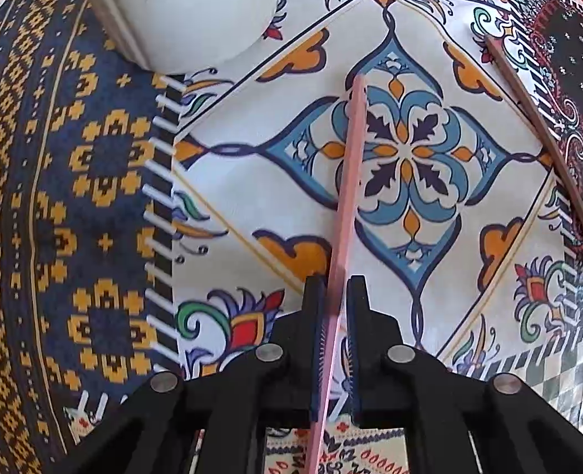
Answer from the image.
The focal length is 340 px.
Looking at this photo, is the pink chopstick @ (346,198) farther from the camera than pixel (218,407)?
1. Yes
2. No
1
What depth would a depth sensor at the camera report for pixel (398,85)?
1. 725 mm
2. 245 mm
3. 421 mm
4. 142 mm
4
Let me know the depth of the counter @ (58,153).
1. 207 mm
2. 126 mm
2
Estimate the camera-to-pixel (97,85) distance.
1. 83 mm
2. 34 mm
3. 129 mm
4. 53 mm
3
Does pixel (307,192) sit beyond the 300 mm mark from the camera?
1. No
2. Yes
1
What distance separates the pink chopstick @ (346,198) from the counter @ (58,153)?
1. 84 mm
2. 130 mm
2
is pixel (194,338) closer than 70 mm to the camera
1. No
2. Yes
1
